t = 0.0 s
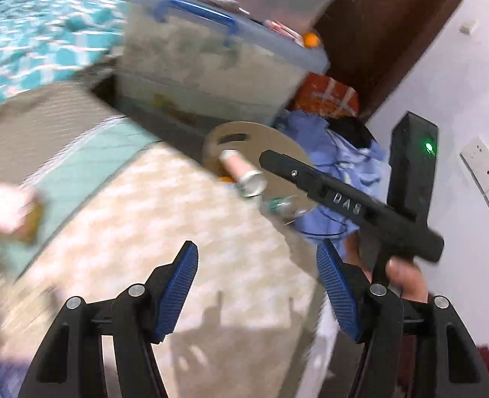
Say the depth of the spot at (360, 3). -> 0.687m.
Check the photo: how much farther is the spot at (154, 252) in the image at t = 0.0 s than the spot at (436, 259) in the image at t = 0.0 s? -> 0.084m.
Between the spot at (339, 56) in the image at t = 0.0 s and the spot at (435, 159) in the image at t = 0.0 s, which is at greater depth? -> The spot at (339, 56) in the image at t = 0.0 s.
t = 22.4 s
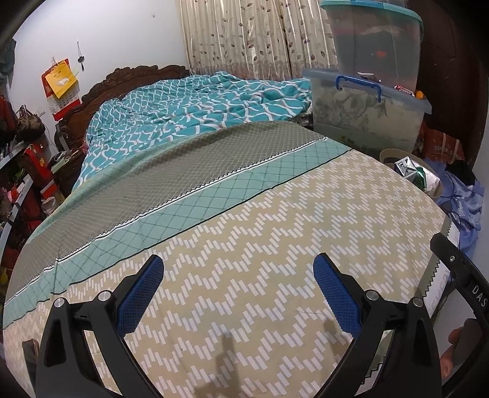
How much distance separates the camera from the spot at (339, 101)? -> 0.482m.
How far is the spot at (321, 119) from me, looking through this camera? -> 0.588m.
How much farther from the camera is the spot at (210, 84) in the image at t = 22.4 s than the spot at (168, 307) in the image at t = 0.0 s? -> 1.284m.
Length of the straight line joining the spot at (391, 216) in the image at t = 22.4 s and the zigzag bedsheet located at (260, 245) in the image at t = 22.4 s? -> 0.213m.
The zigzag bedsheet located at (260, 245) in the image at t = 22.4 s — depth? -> 0.230m.
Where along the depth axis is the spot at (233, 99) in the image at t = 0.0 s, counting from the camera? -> 0.419m.
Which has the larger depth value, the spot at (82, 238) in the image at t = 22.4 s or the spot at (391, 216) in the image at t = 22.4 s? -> The spot at (82, 238) in the image at t = 22.4 s.
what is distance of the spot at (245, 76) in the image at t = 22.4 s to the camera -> 1.431m.
